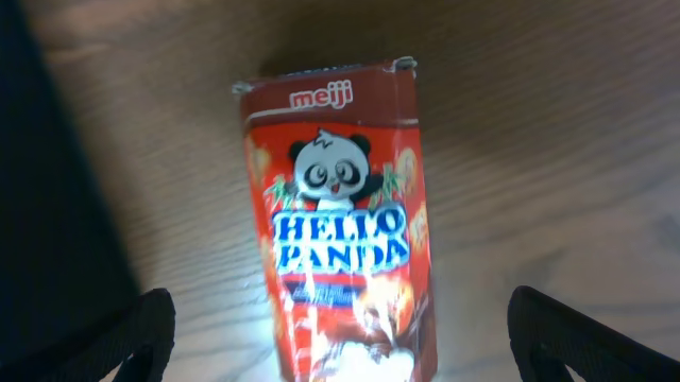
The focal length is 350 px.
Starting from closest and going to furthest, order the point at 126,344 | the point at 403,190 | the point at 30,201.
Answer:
the point at 126,344 → the point at 403,190 → the point at 30,201

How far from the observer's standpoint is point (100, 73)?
0.576 ft

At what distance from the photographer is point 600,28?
0.543ft

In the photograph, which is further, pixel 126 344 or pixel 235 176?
pixel 235 176

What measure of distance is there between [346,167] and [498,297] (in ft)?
0.393

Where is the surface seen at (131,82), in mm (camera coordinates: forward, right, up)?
(176, -106, 55)

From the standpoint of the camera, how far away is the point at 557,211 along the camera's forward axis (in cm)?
17.8

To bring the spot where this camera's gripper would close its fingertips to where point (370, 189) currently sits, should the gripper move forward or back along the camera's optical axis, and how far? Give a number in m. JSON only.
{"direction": "forward", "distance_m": 0.037}

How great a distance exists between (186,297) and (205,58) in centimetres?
12.8

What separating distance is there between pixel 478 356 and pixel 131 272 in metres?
0.198

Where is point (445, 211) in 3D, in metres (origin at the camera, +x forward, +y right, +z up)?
(0.180, 0.057, -0.012)

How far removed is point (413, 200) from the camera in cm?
14.0

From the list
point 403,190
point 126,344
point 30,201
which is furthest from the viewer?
point 30,201

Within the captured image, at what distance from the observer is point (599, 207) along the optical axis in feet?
0.580

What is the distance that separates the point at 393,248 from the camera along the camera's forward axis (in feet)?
0.445

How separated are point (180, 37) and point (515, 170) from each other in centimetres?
18.3

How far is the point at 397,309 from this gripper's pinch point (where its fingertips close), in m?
0.054

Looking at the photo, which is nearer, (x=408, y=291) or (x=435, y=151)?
(x=408, y=291)

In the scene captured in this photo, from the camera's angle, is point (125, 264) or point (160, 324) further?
point (125, 264)

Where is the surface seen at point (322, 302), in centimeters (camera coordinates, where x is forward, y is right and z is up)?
(14.3, -0.6, -4.7)

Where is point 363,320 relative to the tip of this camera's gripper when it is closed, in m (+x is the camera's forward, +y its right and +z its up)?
(0.047, 0.011, -0.019)

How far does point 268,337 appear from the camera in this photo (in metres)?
0.192

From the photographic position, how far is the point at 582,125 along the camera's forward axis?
17.2 cm

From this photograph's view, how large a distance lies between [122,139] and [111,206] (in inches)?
1.46

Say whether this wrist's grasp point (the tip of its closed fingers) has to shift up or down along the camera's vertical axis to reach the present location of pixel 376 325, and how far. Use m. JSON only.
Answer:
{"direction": "down", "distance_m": 0.021}

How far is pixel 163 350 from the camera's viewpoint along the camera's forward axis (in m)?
0.090

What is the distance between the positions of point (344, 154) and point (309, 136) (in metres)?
0.015
